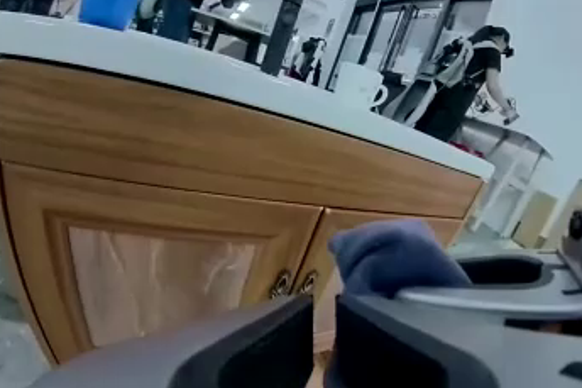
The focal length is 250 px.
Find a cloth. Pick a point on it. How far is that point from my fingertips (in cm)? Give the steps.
Where the fingertips would meet: at (334, 291), depth: about 11.0 cm
Cloth: at (389, 248), depth: about 13.6 cm
Ahead = object depth - fingertip depth = 13.6 - 11.0 = 2.6 cm
Right of the fingertips: about 3.3 cm
Down from the fingertips: about -1.2 cm
Straight-line distance = sqrt(ahead^2 + right^2 + down^2) = sqrt(2.6^2 + 3.3^2 + (-1.2)^2) = 4.4 cm
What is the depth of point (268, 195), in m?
0.215
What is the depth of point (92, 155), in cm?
14.2
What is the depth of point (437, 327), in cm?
6.4
